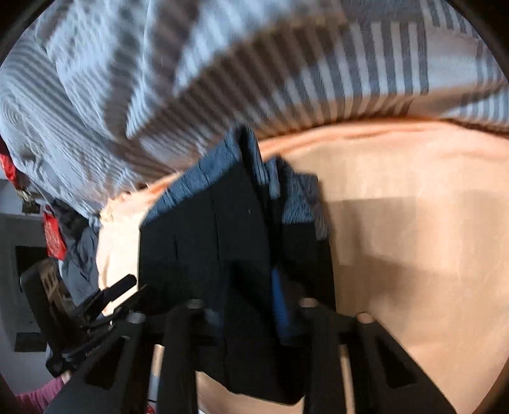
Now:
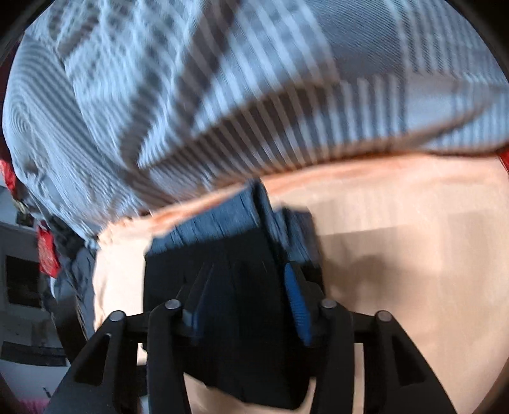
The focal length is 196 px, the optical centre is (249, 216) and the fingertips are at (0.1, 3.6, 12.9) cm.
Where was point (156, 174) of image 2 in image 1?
[146, 143]
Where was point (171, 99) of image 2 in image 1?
[146, 56]
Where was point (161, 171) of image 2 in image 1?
[152, 139]
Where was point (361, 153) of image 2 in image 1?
[375, 114]
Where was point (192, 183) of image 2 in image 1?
[186, 150]
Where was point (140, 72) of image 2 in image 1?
[114, 36]
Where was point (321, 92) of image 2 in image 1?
[325, 35]
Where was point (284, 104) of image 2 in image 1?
[280, 49]
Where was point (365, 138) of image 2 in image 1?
[380, 93]
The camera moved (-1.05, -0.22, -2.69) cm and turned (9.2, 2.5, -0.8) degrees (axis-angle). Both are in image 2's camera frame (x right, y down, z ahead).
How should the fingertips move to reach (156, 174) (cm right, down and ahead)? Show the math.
Same point in image 1: (146, 143)
Lens distortion: too large to triangulate
Depth by eye ≈ 25.2 cm
Right of the camera ≈ -13.3 cm
Down from the camera ≈ -6.1 cm
From the fingertips = (right, down, depth) − fingertips = (-13.3, -6.1, 25.2) − (0.1, 3.6, 12.9) = (-13.4, -9.7, 12.3) cm
If I closed now, would that point be between the fingertips? no
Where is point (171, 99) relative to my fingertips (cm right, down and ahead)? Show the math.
Same point in image 1: (146, 56)
Lens distortion: too large to triangulate
Depth by eye ≈ 13.0 cm
Right of the camera ≈ -6.4 cm
Down from the camera ≈ -9.6 cm
From the fingertips = (right, down, depth) − fingertips = (-6.4, -9.6, 13.0) − (0.1, 3.6, 12.9) = (-6.5, -13.2, 0.1) cm
If I closed now, would that point be between the fingertips? no
